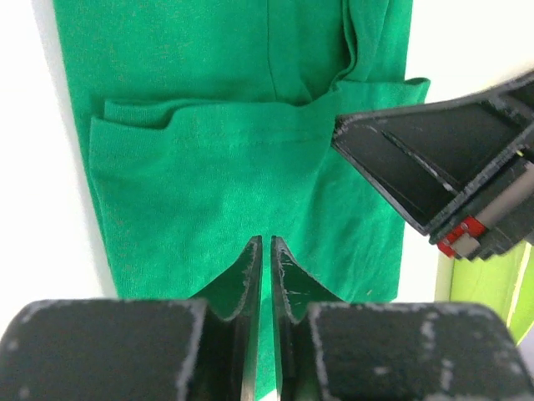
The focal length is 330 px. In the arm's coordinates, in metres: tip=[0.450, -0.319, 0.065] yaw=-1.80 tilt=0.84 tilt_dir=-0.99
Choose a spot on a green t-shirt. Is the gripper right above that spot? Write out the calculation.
Green t-shirt: pixel (209, 100)
Where the gripper would land: (221, 215)
Offset right in the picture ≈ -0.005 m
Offset up in the picture ≈ 0.061 m
Picture right, in the arm's axes = (cos(yaw), sin(yaw)) = (cos(-1.80), sin(-1.80)) = (-0.227, -0.974)
Picture up, in the arm's axes = (-sin(yaw), cos(yaw)) = (0.974, -0.227)
Move = offset right × picture right + offset up × picture up = -0.005 × (-0.227, -0.974) + 0.061 × (0.974, -0.227) = (0.061, -0.009) m
New position = tip + move = (0.450, -0.319) + (0.061, -0.009) = (0.511, -0.328) m
Distance to move = √(0.061² + (-0.009)²) = 0.062 m
Lined up (within 0.02 m)? 0.062 ≥ 0.02, so no
